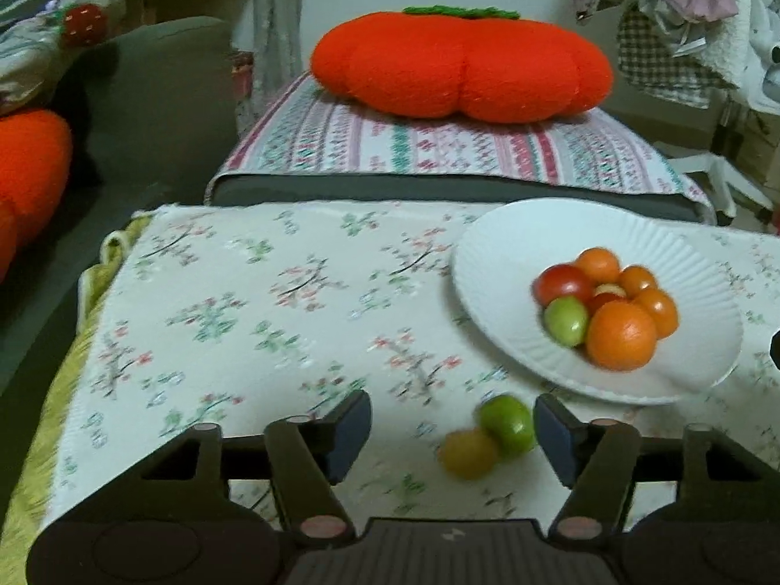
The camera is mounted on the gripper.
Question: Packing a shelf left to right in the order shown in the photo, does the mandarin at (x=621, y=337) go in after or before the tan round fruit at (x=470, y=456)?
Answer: after

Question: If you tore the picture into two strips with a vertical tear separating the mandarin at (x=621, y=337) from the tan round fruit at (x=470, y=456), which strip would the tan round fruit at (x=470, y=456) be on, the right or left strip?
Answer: left

